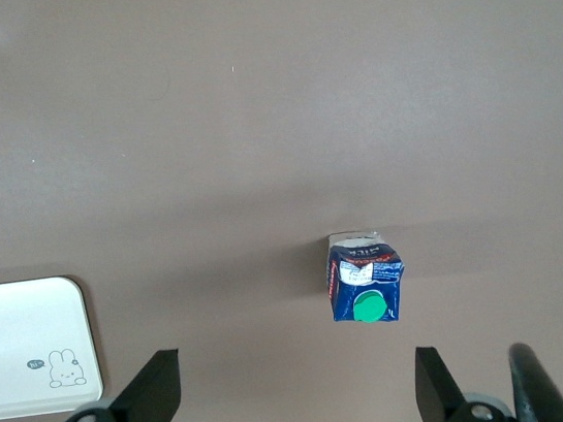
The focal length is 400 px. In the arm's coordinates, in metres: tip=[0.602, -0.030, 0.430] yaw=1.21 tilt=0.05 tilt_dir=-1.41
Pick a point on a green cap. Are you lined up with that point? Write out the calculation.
Green cap: at (370, 305)
Where the gripper would land: (325, 209)
Error right in the image ≈ 0.049 m
Error up in the image ≈ -0.071 m
Image right, in the arm's axes = (cos(yaw), sin(yaw)) = (cos(1.21), sin(1.21)) = (0.353, 0.936)
Image up, in the arm's axes = (-sin(yaw), cos(yaw)) = (-0.936, 0.353)
Move = error right × image right + error up × image up = 0.049 × (0.353, 0.936) + (-0.071) × (-0.936, 0.353) = (0.084, 0.021) m
New position = tip + move = (0.602, -0.030) + (0.084, 0.021) = (0.686, -0.009) m
Distance to move = √(0.084² + 0.021²) = 0.087 m
Lined up (within 0.02 m)? 0.087 ≥ 0.02, so no
